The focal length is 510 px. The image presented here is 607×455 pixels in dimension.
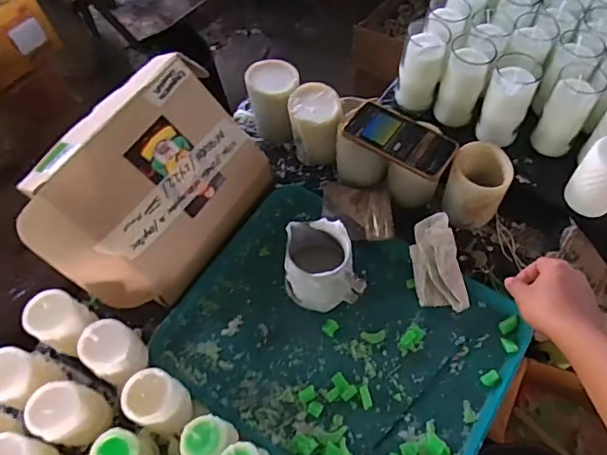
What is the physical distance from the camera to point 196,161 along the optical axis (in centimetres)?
71.0

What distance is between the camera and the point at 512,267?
0.734 metres

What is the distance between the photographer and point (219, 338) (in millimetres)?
721

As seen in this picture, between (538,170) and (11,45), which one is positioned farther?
(11,45)

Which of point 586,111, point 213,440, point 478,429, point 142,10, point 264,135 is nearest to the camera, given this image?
point 213,440

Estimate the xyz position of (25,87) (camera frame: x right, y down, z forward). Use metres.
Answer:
(-0.662, -0.334, 1.264)

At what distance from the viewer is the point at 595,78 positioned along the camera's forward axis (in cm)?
71.2

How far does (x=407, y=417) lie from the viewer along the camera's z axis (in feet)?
2.113

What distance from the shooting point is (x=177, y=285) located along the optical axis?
719mm

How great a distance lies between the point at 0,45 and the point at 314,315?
1039mm

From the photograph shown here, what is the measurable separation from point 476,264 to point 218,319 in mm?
384

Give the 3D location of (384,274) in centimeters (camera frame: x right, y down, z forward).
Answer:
(11.9, 7.0, 73.8)

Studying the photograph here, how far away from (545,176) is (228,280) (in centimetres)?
50.8

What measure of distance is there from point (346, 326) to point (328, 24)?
1230 millimetres

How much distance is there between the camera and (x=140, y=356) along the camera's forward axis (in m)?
0.663

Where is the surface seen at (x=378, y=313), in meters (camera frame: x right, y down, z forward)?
(0.106, 0.122, 0.708)

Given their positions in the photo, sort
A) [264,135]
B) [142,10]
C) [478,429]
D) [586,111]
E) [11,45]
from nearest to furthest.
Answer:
[478,429]
[586,111]
[264,135]
[11,45]
[142,10]

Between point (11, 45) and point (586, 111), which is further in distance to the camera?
point (11, 45)

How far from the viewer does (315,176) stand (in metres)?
0.840

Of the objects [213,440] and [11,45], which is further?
[11,45]

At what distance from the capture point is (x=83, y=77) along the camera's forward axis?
1.601 m

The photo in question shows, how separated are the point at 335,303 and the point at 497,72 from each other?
15.57 inches

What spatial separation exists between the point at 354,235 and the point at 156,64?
1.192ft
